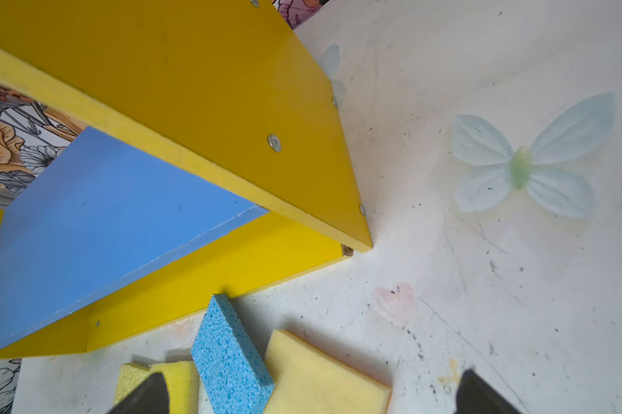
> Is the blue sponge at pixel (231, 369) still farther away than 33 centimeters along the line the tool tip is pointing?
no
> how much further forward from the fingertips to the pale printed butterfly
Report lengths in centimetres.
13.3 centimeters
> By how much should the gripper move forward to bring its tips level with the yellow sponge at pixel (327, 404)? Report lengths in centimetres.
9.1 centimeters
> Tell me whether the pale printed butterfly sits left of the fingers.
no
